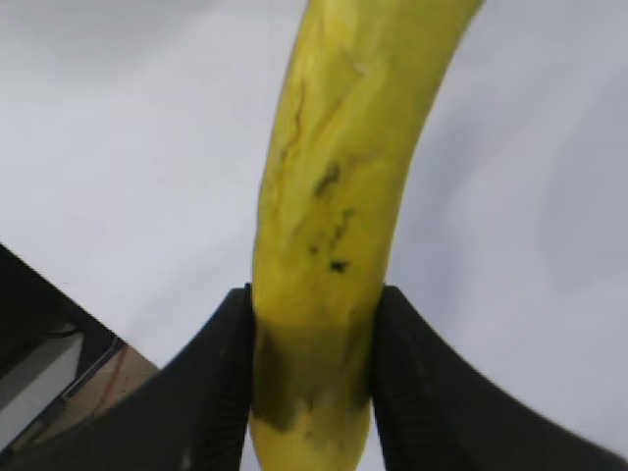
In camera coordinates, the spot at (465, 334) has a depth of 35.7 centimetres.
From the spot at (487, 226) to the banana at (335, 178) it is 28.5 centimetres.
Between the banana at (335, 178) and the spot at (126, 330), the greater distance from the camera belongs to the spot at (126, 330).
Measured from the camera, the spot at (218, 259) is 31.8 centimetres away.
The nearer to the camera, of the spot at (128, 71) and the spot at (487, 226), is the spot at (128, 71).
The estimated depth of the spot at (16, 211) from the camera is 29.4 centimetres.
